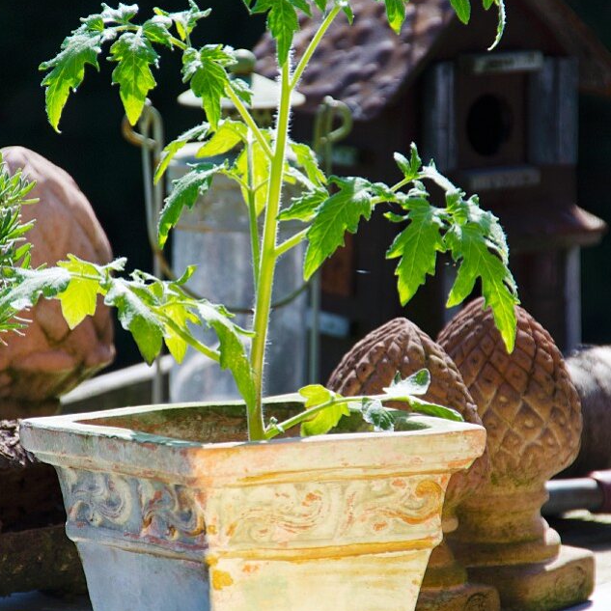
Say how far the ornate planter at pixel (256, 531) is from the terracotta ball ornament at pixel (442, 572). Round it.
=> 14cm.
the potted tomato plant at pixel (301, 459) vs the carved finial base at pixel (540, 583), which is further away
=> The carved finial base.
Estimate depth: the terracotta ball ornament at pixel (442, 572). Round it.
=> 100cm.
